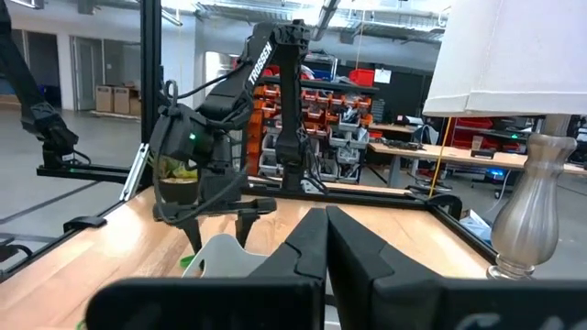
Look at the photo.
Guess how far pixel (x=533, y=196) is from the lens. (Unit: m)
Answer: 0.311m
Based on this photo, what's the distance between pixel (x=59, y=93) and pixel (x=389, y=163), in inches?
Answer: 200.9in
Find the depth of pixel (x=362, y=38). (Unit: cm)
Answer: 456.3cm
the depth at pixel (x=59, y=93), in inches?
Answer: 182.9in
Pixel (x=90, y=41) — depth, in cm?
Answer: 464.0cm
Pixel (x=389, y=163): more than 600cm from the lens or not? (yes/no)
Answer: no
